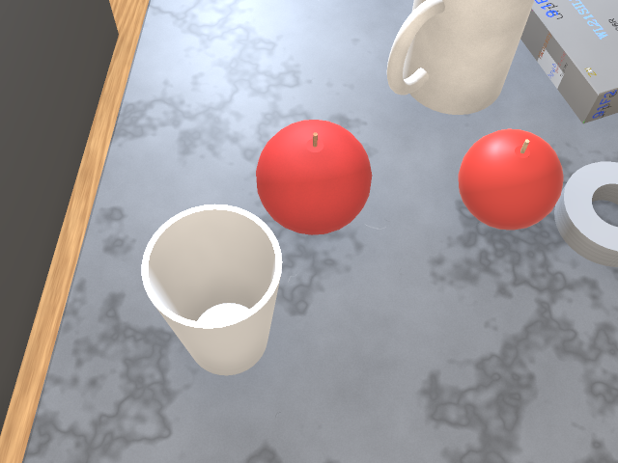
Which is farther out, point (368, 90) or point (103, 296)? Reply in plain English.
Checking point (368, 90) against point (103, 296), the farther from the camera turns out to be point (368, 90).

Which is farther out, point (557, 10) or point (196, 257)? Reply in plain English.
Checking point (557, 10) against point (196, 257), the farther from the camera turns out to be point (557, 10).

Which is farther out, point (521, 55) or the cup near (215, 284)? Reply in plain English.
Checking point (521, 55) against the cup near (215, 284), the farther from the camera turns out to be point (521, 55).

